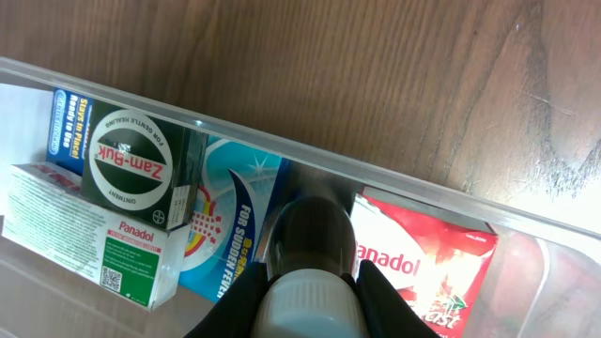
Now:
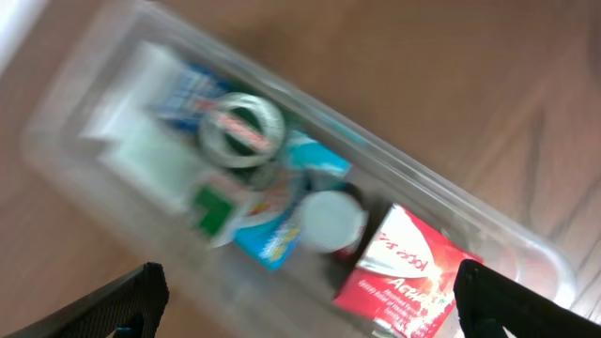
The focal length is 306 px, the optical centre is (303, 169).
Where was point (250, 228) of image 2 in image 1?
[193, 269]
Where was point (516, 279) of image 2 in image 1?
[554, 237]
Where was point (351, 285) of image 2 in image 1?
hidden
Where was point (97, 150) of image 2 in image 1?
hidden
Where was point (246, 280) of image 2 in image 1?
hidden
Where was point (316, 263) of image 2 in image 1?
hidden
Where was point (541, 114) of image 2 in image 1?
out of view
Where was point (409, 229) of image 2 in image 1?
[383, 223]
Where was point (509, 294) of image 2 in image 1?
on the gripper
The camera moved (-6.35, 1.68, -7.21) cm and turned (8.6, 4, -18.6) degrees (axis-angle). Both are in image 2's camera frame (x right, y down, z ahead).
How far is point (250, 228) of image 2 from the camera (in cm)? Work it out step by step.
In image 1: (193, 269)
Lens distortion: small
With the camera's turn undone = (193, 269) rotated by (-8.6, -4, 18.6) degrees = (125, 277)
Disparity in x = 125 - 250 = -125 px
Pixels from centre = 125 - 303 = -178 px
Depth = (focal length * move right - pixels from centre * move ahead) / disparity = (306 * (-6.35) - (-178) * (-7.21)) / (-125) = (-1943.1 - 1283.38) / (-125) = -3226.48 / (-125) = 25.8 cm
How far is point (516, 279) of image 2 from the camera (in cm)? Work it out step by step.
In image 1: (554, 237)
Lens distortion: small
With the camera's turn undone = (554, 237) rotated by (-8.6, -4, 18.6) degrees = (493, 358)
Disparity in y = 358 - 279 = 79 px
Pixels from centre = 358 - 169 = 189 px
Depth = (focal length * move down - pixels from centre * move ahead) / disparity = (306 * 1.68 - 189 * (-7.21)) / 79 = (514.08 - (-1362.69)) / 79 = 1876.77 / 79 = 23.8 cm
